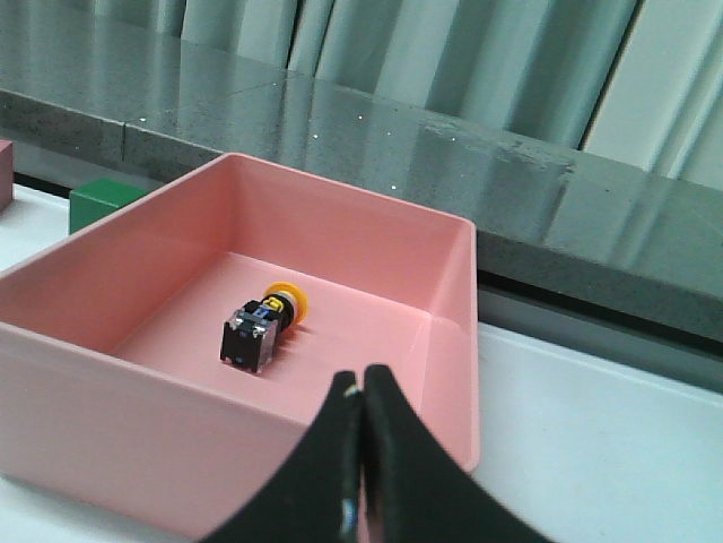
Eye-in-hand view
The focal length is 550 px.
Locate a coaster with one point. I can't answer that: there isn't a coaster in the photo.
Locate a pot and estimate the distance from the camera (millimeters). I don't see a pot.
So how far away from us is the spot at pixel (124,503) in this picture, in millimeters? 265 mm.
